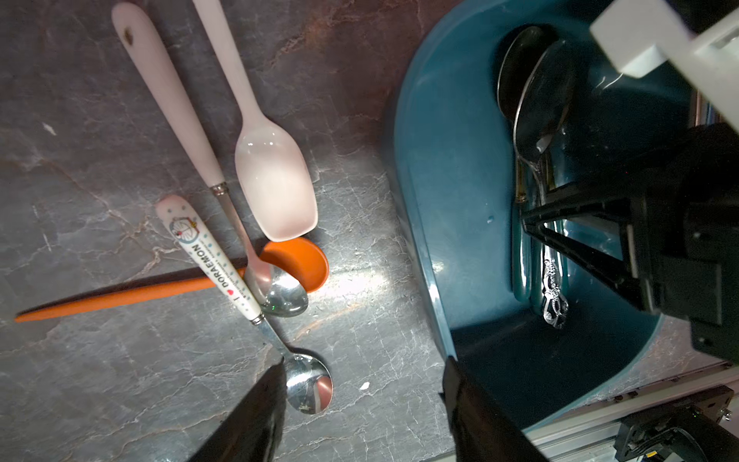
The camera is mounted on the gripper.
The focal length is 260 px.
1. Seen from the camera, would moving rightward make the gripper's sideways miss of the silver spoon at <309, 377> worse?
yes
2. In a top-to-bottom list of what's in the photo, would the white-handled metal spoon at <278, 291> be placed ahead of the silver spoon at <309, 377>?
yes
